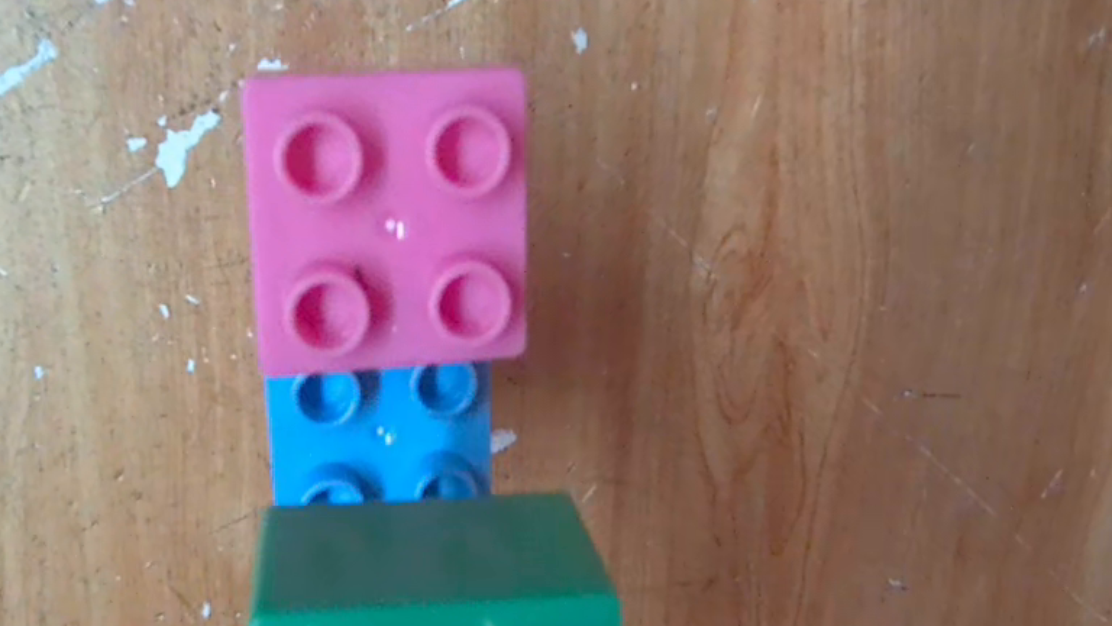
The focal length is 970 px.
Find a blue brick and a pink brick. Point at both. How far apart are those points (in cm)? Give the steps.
Blue brick: at (374, 432), depth ≈ 10.4 cm
Pink brick: at (384, 160), depth ≈ 9.4 cm
Gap in the image plane ≈ 2.6 cm
Depth gap = 10.4 - 9.4 = 1.0 cm
Distance = √(gap in the image plane² + depth gap²) = √(2.6² + 1.0²) = 2.8 cm
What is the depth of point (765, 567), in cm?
25.1
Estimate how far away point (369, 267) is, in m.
0.096
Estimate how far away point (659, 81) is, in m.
0.214
